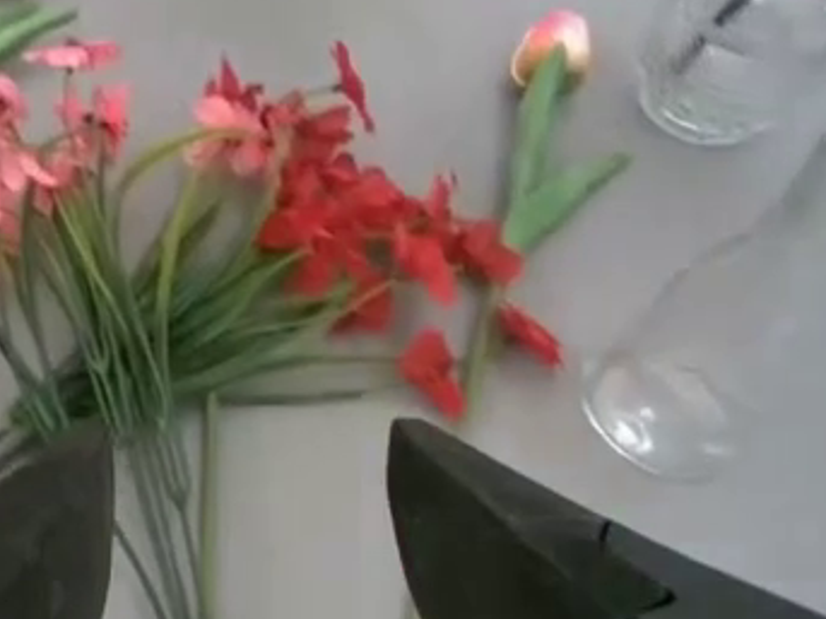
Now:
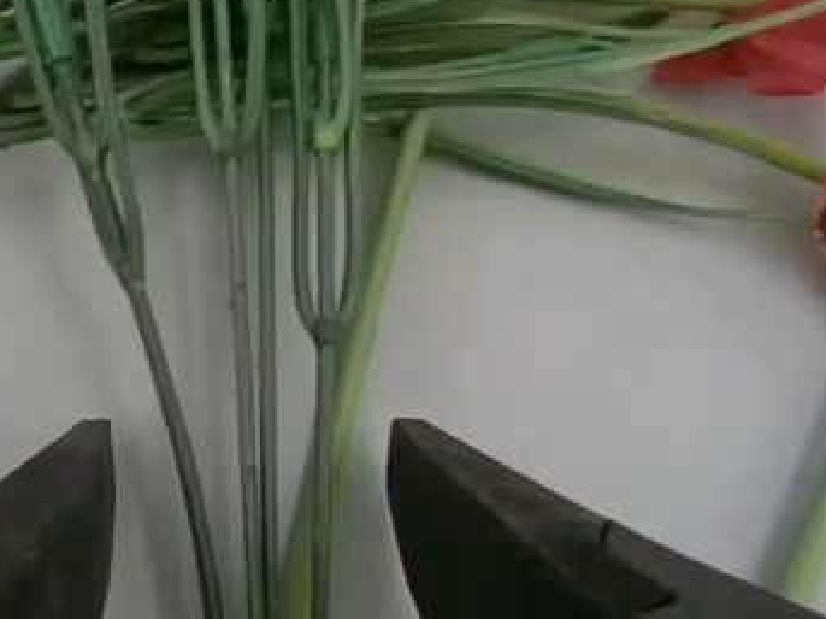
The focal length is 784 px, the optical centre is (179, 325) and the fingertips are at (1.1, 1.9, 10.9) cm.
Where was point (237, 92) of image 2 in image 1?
[121, 417]
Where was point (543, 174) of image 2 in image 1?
[276, 398]
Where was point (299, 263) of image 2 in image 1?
[170, 479]
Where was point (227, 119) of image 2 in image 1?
[120, 430]
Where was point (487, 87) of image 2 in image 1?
[239, 371]
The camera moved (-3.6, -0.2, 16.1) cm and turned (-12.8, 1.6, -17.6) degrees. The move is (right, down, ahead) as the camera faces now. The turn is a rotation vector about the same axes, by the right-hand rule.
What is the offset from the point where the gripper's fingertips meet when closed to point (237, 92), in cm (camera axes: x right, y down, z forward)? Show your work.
Match in image 1: (121, 417)
Lens distortion: small
Corrected for the turn = (121, 417) rotated by (12.8, -1.6, 17.6) degrees = (101, 218)
Disparity in x = 101 - 237 = -136 px
Pixels from centre = 101 - 179 = -78 px
Depth = (focal length · move right - pixels from centre · move ahead) / disparity = (784 · (-3.6) - (-78) · 16.1) / (-136) = (-2822.4 - (-1255.8)) / (-136) = -1566.6 / (-136) = 11.5 cm
Right of the camera = (x - centre x) · depth / focal length = (237 - 179) · 11.5 / 784 = 0.9 cm
Down from the camera = (y - centre y) · depth / focal length = (92 - 325) · 11.5 / 784 = -3.4 cm
From the fingertips = (right, down, depth) - fingertips = (0.9, -3.4, 11.5) - (1.1, 1.9, 10.9) = (-0.2, -5.3, 0.6) cm
If I closed now, would that point be between the fingertips? no
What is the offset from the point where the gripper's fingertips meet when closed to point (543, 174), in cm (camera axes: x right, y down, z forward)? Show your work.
Match in image 1: (276, 398)
Lens distortion: small
Corrected for the turn = (276, 398) rotated by (12.8, -1.6, 17.6) degrees = (254, 248)
Disparity in x = 254 - 543 = -289 px
Pixels from centre = 254 - 179 = 75 px
Depth = (focal length · move right - pixels from centre · move ahead) / disparity = (784 · (-3.6) - 75 · 16.1) / (-289) = (-2822.4 - 1207.5) / (-289) = -4029.9 / (-289) = 13.9 cm
Right of the camera = (x - centre x) · depth / focal length = (543 - 179) · 13.9 / 784 = 6.5 cm
Down from the camera = (y - centre y) · depth / focal length = (174 - 325) · 13.9 / 784 = -2.7 cm
From the fingertips = (right, down, depth) - fingertips = (6.5, -2.7, 13.9) - (1.1, 1.9, 10.9) = (5.4, -4.6, 3.0) cm
If I closed now, would that point be between the fingertips? no
